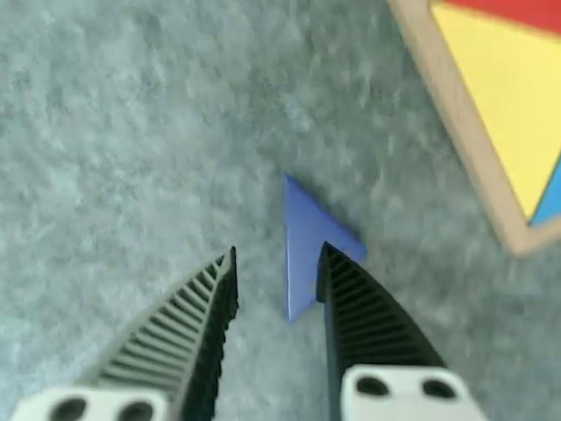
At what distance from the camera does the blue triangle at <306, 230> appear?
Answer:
165 mm
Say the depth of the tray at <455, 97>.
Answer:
153 mm
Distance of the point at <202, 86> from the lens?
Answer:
161 mm
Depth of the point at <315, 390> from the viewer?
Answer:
193 mm
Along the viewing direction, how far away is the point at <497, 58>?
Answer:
149 mm
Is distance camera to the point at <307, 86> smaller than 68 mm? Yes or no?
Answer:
no
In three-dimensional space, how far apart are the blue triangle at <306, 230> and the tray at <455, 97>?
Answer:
77 mm
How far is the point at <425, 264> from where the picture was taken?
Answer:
176 mm
